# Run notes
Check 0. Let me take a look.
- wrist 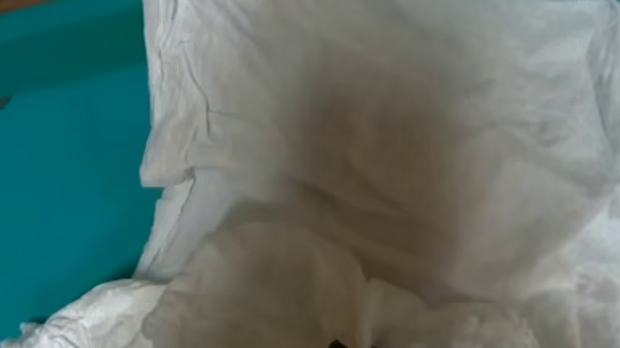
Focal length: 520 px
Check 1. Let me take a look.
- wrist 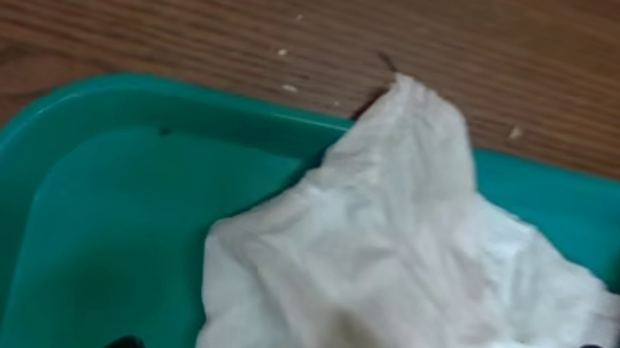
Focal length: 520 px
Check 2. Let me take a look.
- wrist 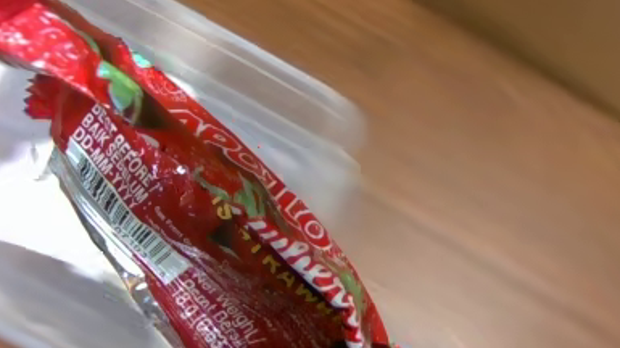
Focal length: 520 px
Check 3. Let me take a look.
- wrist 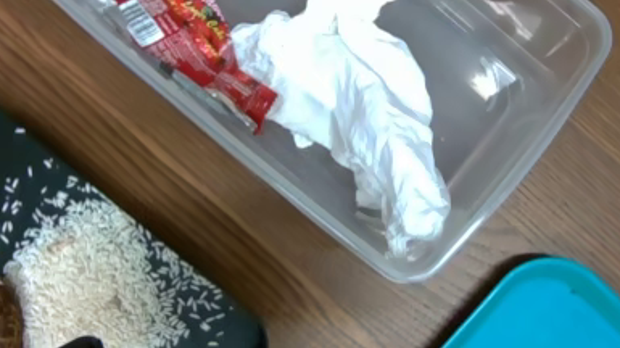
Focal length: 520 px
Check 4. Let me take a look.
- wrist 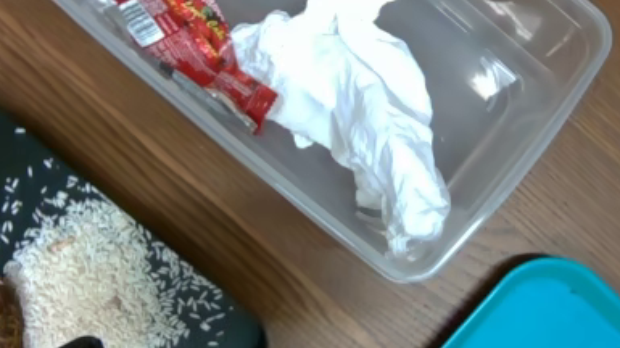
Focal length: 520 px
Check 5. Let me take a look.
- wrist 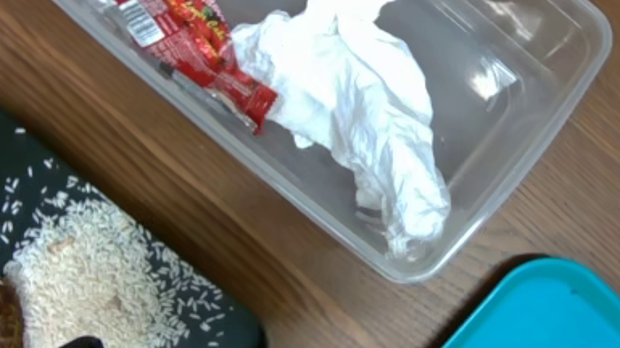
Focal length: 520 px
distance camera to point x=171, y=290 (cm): 36
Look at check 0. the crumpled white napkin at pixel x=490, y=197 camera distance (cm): 11
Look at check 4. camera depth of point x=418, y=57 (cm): 38
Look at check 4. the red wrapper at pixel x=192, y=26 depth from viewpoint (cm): 36
